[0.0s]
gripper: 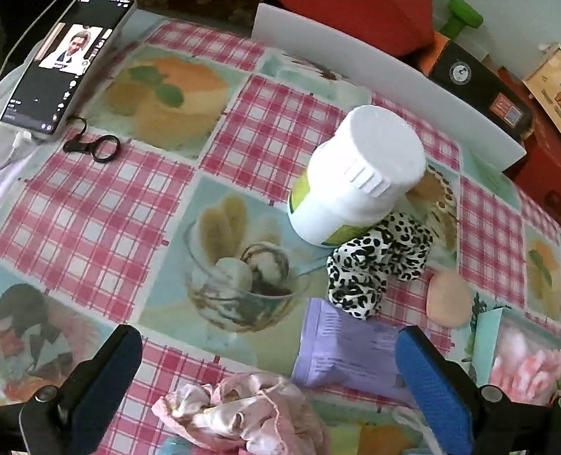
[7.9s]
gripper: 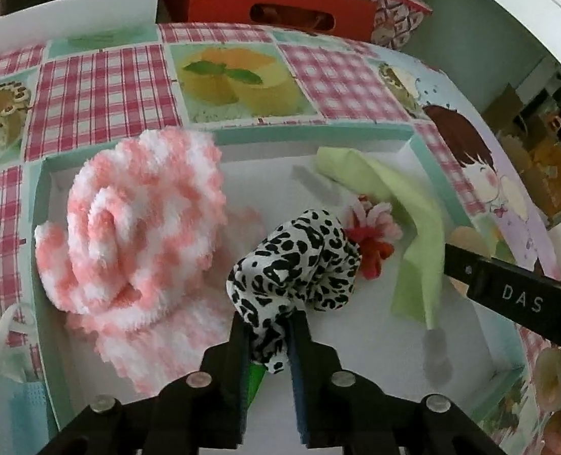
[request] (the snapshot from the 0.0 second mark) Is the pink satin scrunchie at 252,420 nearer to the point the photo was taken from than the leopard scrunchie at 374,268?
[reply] Yes.
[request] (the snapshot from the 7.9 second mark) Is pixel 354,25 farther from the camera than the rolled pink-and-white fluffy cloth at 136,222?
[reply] Yes.
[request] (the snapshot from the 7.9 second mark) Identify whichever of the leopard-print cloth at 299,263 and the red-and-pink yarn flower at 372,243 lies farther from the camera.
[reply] The red-and-pink yarn flower.
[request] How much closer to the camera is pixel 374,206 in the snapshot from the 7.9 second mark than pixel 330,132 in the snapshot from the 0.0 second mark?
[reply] 8 cm.
